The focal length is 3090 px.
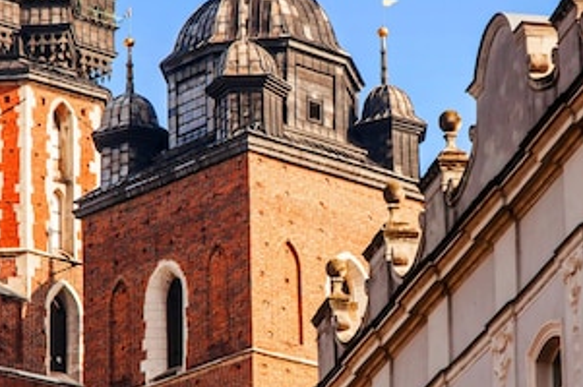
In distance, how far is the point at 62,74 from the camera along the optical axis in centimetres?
7775

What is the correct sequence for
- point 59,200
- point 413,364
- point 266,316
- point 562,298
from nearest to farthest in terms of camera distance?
point 562,298 < point 413,364 < point 266,316 < point 59,200

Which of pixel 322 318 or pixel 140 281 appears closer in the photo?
pixel 322 318

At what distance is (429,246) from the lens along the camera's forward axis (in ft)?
119

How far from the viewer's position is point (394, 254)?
3813cm

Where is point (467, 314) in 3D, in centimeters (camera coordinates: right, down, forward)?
(197, 135, 3453)

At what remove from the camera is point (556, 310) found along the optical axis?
103ft

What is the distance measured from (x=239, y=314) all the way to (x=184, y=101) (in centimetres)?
688

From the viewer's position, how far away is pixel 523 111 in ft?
108

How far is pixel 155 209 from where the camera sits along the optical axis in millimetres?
67191

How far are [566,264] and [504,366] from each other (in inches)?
86.1

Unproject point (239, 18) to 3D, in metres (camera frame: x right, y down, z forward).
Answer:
(-1.19, -3.98, 70.23)

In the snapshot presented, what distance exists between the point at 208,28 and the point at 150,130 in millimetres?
2959

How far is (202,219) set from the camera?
217 feet

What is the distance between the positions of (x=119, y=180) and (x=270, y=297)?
5.57m

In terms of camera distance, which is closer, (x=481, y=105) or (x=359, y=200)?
(x=481, y=105)

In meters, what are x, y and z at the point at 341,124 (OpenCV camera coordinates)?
(1.14, -1.55, 69.85)

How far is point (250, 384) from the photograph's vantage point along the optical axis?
63334 mm

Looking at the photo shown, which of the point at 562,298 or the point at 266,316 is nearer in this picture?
the point at 562,298

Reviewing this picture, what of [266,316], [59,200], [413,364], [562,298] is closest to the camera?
[562,298]

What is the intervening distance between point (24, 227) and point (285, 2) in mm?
9411

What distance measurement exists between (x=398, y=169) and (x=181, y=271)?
6143 millimetres

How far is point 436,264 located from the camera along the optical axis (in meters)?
35.2
